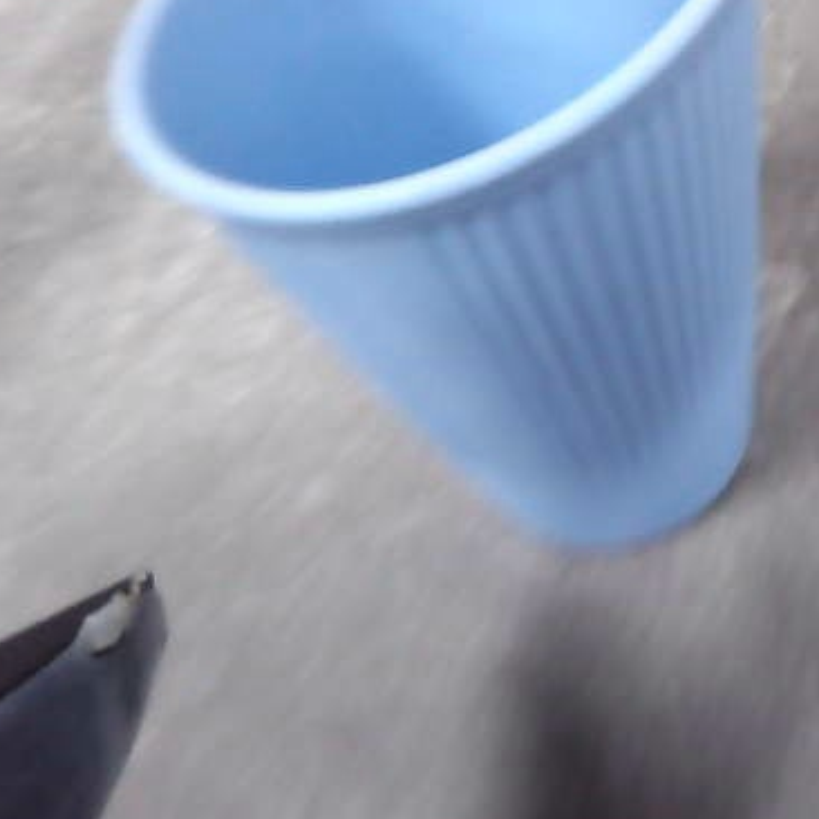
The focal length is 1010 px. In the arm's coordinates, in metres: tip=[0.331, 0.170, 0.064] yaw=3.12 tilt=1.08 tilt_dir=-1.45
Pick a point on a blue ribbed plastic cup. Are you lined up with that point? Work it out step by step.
Blue ribbed plastic cup: pixel (453, 97)
Where the gripper would land if lowered vertically: (593, 749)
Offset right in the picture ≈ -0.007 m
Offset up in the picture ≈ 0.091 m
Picture right, in the arm's axes = (cos(yaw), sin(yaw)) = (cos(3.12), sin(3.12)) = (-1.000, 0.022)
Picture up, in the arm's axes = (-sin(yaw), cos(yaw)) = (-0.022, -1.000)
Move = offset right × picture right + offset up × picture up = -0.007 × (-1.000, 0.022) + 0.091 × (-0.022, -1.000) = (0.005, -0.091) m
New position = tip + move = (0.331, 0.170) + (0.005, -0.091) = (0.336, 0.079) m
Length of the move = √(0.005² + (-0.091)²) = 0.091 m
Lined up (within 0.02 m)? 0.091 ≥ 0.02, so no
